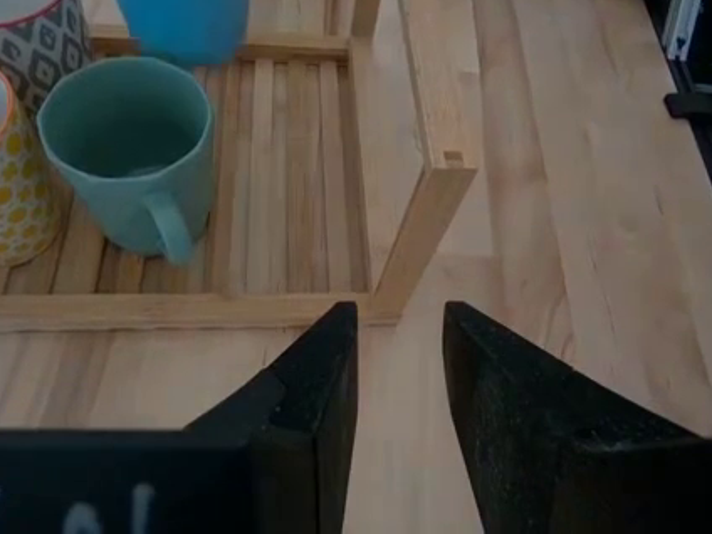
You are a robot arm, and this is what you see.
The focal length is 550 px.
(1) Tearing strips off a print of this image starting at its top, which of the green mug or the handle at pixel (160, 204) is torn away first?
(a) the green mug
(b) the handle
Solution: a
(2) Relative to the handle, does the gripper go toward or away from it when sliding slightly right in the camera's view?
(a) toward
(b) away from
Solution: b
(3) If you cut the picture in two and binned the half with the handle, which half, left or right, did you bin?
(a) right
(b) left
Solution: b
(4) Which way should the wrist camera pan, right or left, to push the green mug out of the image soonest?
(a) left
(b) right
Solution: b
